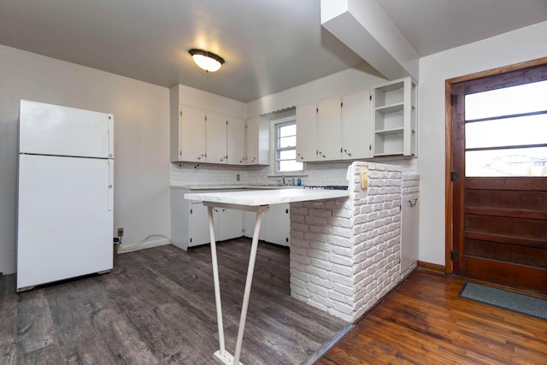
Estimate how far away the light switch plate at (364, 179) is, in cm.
196.1
